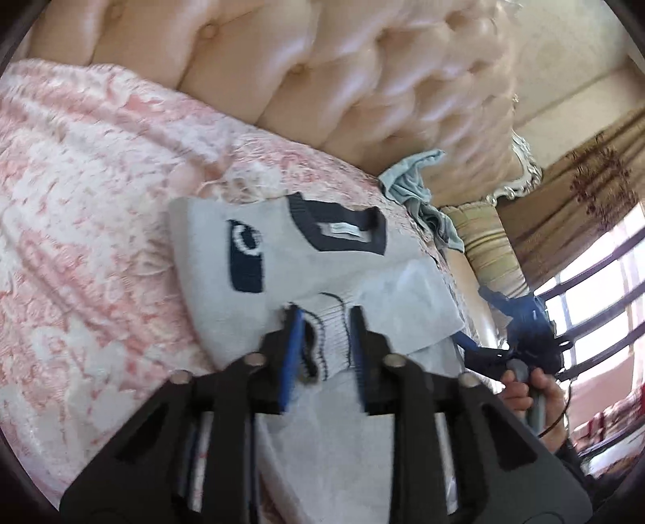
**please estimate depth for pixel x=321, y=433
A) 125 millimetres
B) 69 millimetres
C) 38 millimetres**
A)

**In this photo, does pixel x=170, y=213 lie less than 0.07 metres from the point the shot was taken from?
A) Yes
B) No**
B)

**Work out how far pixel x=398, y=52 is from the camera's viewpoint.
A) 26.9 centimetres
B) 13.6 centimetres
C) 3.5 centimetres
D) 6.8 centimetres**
A)

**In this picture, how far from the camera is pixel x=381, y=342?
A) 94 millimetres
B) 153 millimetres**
A)

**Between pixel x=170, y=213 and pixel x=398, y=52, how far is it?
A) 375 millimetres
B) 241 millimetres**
A)

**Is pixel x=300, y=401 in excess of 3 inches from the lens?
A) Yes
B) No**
A)

